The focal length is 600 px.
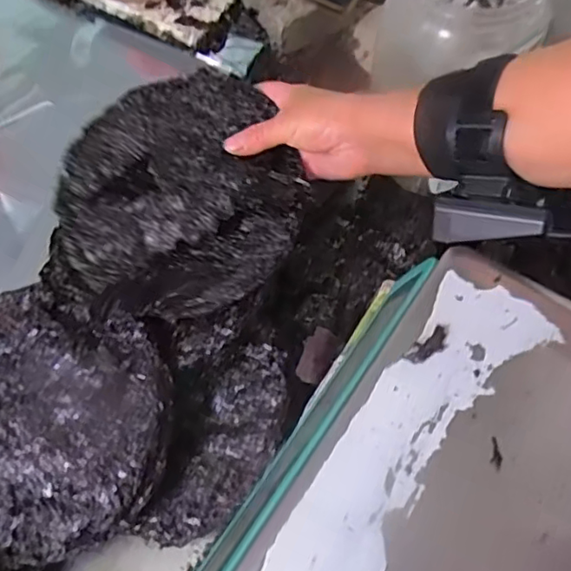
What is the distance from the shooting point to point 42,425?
0.434 m

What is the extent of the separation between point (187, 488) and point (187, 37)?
51.0 cm

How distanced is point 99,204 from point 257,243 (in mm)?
135

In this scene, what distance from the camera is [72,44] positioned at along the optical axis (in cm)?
71.8

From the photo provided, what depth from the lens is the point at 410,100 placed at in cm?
39.4

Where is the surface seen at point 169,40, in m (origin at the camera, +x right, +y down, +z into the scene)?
(-0.138, -0.292, 0.708)

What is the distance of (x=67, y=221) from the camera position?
49.0cm

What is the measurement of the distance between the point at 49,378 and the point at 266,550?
0.785 ft

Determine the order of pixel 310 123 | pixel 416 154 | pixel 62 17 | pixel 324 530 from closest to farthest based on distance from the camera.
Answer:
pixel 324 530
pixel 416 154
pixel 310 123
pixel 62 17

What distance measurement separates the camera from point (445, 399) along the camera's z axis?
321 mm

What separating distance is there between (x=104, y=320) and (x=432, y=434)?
27.3cm

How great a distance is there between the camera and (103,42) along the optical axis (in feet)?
2.369

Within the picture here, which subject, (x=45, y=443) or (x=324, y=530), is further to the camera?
(x=45, y=443)

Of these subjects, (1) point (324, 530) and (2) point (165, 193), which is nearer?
(1) point (324, 530)

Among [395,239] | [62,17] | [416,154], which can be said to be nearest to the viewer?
[416,154]

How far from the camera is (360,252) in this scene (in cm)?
58.7

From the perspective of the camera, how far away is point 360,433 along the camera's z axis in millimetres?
313

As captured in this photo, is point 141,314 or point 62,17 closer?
point 141,314

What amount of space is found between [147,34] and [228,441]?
51.2 cm

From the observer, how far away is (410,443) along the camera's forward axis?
0.309 metres

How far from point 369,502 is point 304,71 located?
0.541m

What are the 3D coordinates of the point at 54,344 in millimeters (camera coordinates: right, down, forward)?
(-176, 45, 454)

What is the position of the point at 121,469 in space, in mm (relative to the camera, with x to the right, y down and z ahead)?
(-114, 127, 412)
